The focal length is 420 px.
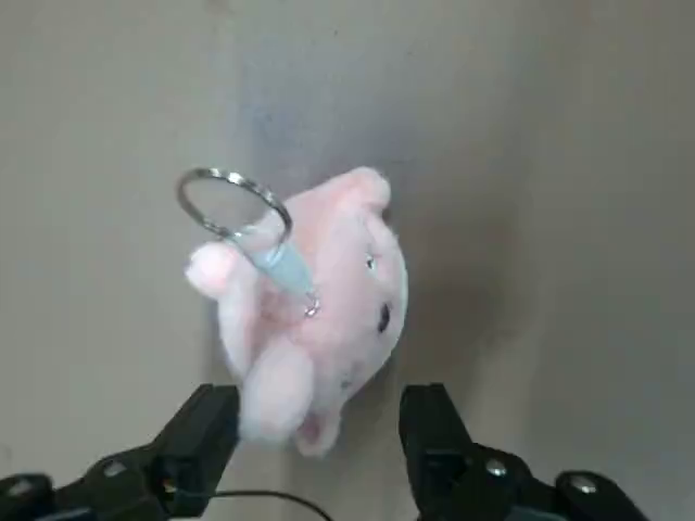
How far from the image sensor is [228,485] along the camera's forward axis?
0.709 feet

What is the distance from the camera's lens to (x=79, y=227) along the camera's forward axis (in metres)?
0.197

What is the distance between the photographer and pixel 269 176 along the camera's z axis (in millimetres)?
196

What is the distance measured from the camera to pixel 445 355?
0.210 meters

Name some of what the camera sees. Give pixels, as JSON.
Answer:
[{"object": "metal key ring", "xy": [234, 207]}, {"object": "pink doll", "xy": [327, 305]}]

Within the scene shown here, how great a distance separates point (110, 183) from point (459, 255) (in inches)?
6.65

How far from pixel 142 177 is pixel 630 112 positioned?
0.231 metres

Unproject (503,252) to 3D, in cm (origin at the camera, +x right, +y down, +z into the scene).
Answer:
(7.4, -0.6, 20.4)

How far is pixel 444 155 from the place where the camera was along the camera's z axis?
7.76 inches

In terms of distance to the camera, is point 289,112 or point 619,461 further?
point 619,461

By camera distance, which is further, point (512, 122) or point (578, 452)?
point (578, 452)

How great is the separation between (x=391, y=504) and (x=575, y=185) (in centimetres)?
18.7

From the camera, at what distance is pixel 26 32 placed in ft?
0.610

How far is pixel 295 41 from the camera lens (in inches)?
7.44

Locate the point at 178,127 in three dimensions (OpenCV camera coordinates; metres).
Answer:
(-0.079, -0.063, 0.193)

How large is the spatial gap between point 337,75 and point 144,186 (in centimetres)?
10.3

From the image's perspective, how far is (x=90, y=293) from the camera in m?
0.202
